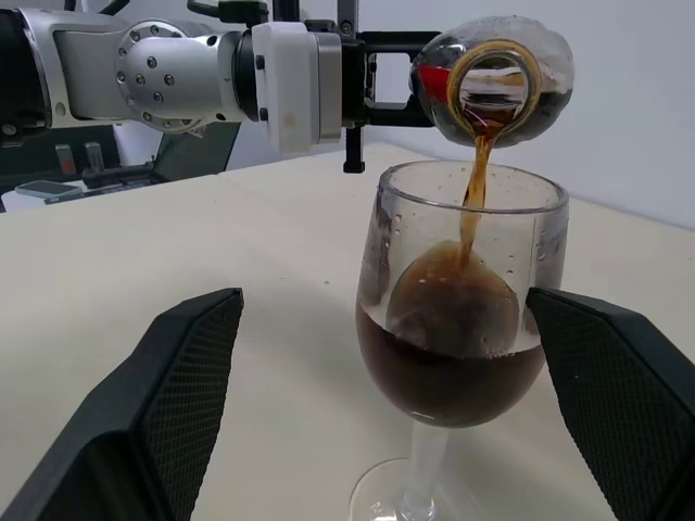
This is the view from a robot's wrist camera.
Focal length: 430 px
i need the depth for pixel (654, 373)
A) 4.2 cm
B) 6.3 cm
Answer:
B
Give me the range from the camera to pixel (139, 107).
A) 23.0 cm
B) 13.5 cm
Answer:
A
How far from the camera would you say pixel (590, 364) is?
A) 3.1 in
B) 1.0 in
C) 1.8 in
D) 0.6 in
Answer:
A
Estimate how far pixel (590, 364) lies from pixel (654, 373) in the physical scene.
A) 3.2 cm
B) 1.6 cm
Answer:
B
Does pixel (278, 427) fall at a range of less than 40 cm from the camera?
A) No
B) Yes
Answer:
B
